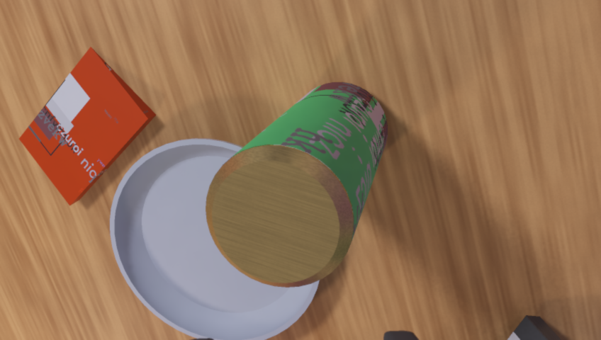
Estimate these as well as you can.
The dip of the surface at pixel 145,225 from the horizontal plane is 1°.
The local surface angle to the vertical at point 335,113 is 0°.
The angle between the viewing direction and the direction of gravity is 23°.
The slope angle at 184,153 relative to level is 38°.
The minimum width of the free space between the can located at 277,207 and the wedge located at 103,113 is 86 mm.
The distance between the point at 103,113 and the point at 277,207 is 193 mm.
